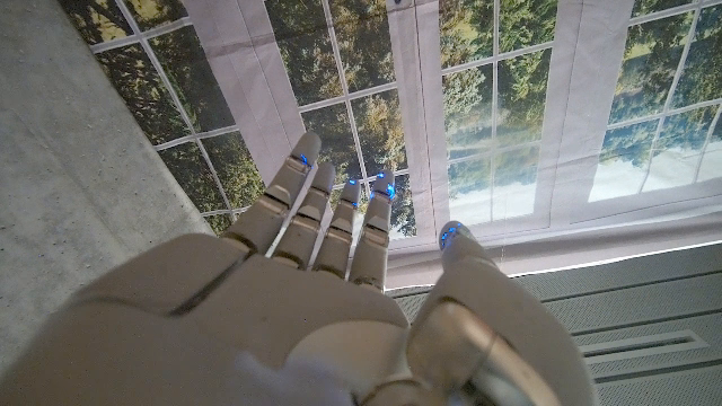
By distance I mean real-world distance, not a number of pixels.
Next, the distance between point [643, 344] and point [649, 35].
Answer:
133 centimeters
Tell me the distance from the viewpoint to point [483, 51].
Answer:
54 centimeters
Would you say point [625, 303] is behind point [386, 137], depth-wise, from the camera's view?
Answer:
yes
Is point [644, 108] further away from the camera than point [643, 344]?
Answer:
no
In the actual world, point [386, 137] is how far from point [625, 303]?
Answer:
163 centimeters
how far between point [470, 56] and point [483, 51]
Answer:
3 centimeters
